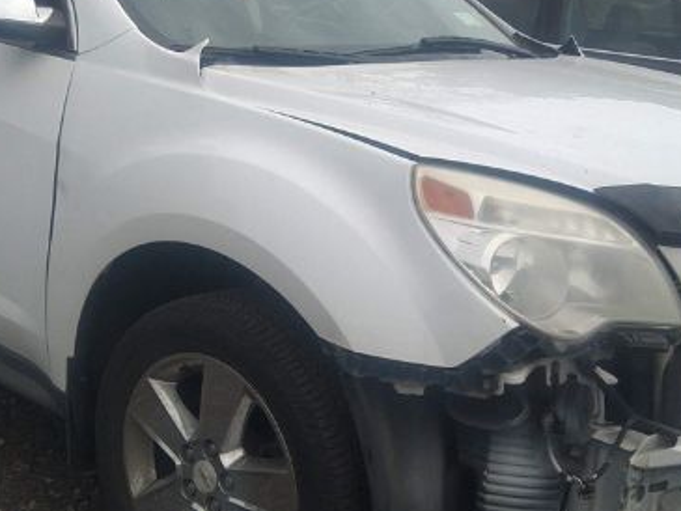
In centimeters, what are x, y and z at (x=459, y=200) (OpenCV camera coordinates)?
(23, -11, 231)

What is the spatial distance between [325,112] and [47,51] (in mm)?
906

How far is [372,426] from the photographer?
2.33 m

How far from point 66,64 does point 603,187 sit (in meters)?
1.43

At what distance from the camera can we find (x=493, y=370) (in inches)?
87.0

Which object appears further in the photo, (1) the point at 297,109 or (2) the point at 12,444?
(2) the point at 12,444

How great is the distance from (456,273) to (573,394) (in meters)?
0.33

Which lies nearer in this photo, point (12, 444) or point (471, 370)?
point (471, 370)

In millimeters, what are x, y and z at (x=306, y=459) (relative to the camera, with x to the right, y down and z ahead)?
(-68, 409, 2423)

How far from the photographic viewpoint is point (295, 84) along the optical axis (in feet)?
9.02

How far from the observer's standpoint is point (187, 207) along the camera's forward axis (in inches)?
103

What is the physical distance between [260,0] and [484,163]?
1.22 metres

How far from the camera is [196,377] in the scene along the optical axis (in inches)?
108

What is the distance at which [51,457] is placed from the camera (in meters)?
3.71

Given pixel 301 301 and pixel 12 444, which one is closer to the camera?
pixel 301 301

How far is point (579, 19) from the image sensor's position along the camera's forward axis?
6.36m

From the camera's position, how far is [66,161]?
9.68 ft

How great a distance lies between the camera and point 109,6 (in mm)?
3015

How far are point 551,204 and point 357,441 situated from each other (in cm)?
60

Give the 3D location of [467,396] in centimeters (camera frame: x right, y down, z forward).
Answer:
(24, 26, 228)

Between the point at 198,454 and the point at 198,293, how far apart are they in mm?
359
